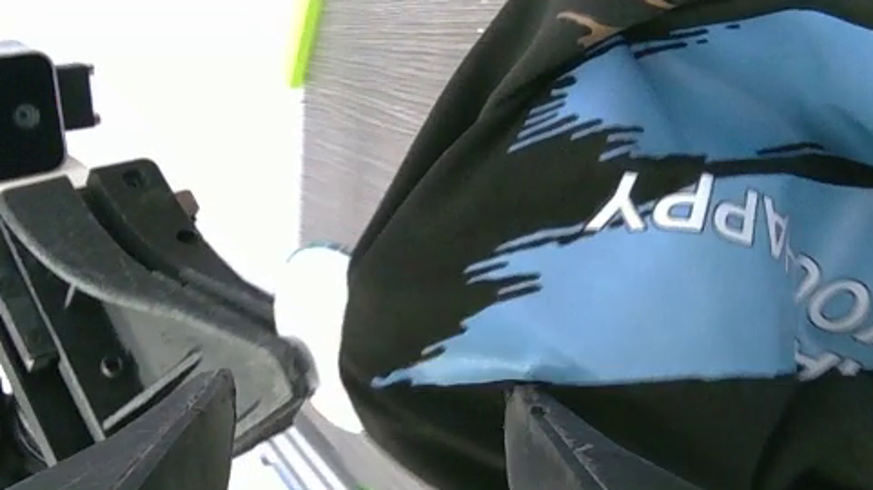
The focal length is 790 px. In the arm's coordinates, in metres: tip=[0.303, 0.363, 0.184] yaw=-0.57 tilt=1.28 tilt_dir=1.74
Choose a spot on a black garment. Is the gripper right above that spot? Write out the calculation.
Black garment: pixel (872, 456)
Going straight down, the gripper lands at: (394, 395)
Offset right in the image ≈ 0.039 m
Offset up in the image ≈ -0.012 m
Image right, in the arm's axes = (cos(yaw), sin(yaw)) = (cos(-0.57), sin(-0.57)) = (0.842, -0.540)
Image up, in the arm's axes = (-sin(yaw), cos(yaw)) = (0.540, 0.842)
Move = offset right · image right + offset up · image up = 0.039 · (0.842, -0.540) + (-0.012) · (0.540, 0.842) = (0.026, -0.031) m
New position = tip + move = (0.303, 0.363) + (0.026, -0.031) = (0.329, 0.332) m
Length of the move = √(0.026² + (-0.031)²) = 0.040 m
Lined up (within 0.02 m)? 0.040 ≥ 0.02, so no
